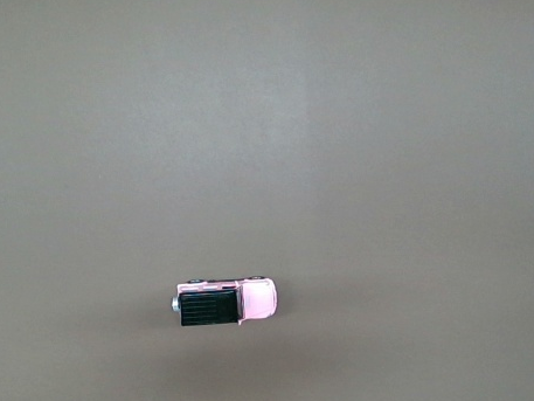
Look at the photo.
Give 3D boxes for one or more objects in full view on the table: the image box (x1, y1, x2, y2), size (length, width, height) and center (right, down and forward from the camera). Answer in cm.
- pink toy car: [172, 276, 277, 326], [12.8, 5.3, 4.3], [-5.3, 12.4, 56.6] cm

